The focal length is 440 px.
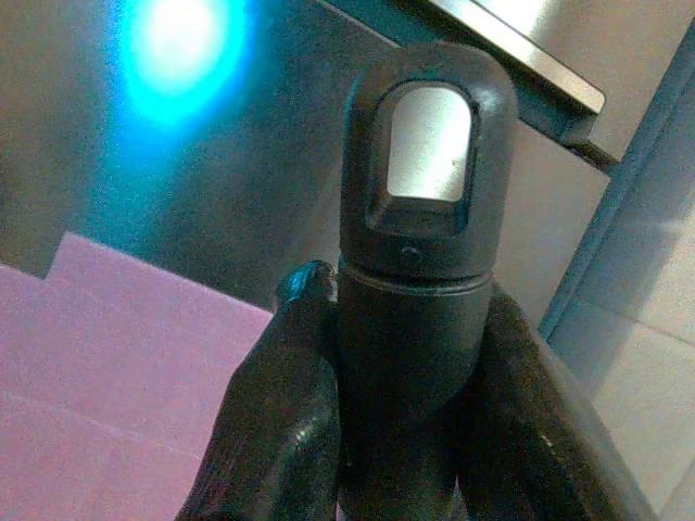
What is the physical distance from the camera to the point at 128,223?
0.264 meters

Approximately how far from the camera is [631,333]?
405 millimetres

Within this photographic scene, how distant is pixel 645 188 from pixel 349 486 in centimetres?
51.8

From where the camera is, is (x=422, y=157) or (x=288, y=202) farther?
(x=288, y=202)

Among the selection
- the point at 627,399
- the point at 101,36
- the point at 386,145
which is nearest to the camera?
the point at 386,145

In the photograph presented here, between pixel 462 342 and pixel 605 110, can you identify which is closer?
pixel 462 342

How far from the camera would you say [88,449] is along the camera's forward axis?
281 mm

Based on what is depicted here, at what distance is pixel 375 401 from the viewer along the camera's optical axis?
0.213 ft

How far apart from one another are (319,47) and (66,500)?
33.2 cm

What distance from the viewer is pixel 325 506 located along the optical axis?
61 millimetres

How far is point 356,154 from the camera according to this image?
6.1 centimetres

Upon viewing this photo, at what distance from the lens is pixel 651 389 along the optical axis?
0.369 meters

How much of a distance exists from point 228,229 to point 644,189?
0.439 metres

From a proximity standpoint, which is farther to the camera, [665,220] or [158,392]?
[665,220]

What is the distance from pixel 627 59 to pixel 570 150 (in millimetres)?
90

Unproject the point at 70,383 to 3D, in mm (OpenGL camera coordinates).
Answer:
(-173, -76, -272)

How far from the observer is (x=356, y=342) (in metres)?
0.064

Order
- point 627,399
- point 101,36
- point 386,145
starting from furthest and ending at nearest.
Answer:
1. point 627,399
2. point 101,36
3. point 386,145

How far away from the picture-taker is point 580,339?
1.479 ft

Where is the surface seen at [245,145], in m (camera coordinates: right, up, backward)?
(-0.064, 0.072, -0.273)

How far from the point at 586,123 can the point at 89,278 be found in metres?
0.421

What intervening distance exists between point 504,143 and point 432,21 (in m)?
0.295

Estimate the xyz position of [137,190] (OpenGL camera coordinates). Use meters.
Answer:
(-0.127, 0.043, -0.262)
